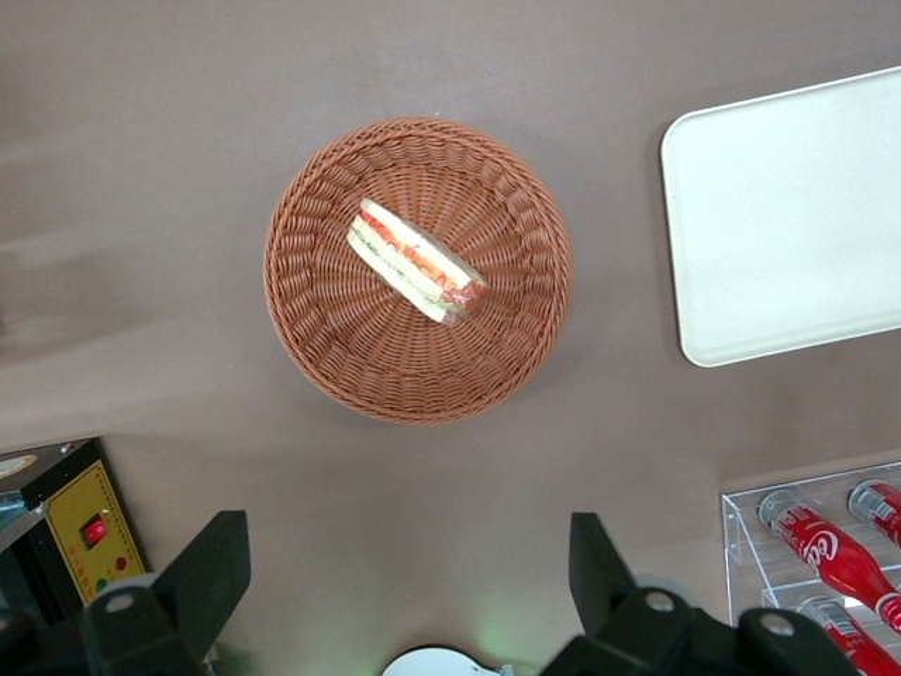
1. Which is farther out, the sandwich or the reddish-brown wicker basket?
reddish-brown wicker basket
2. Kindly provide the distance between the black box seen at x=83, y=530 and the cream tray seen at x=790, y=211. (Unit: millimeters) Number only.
803
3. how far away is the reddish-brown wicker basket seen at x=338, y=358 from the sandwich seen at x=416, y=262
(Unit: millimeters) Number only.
157
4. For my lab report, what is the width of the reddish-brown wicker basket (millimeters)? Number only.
290
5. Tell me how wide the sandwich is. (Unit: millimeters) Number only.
55
